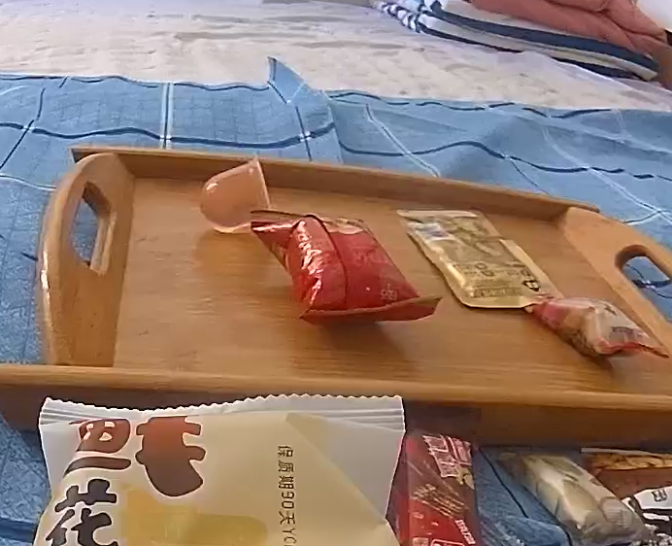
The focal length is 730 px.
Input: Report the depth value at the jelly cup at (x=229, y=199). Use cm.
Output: Roughly 38.0 centimeters.
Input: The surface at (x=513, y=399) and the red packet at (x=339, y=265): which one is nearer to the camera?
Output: The surface at (x=513, y=399).
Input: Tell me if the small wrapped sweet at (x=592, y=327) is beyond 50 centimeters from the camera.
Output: No.
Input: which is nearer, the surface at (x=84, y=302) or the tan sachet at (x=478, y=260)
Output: The surface at (x=84, y=302).
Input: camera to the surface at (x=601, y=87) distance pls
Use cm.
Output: Roughly 121.4 centimeters.
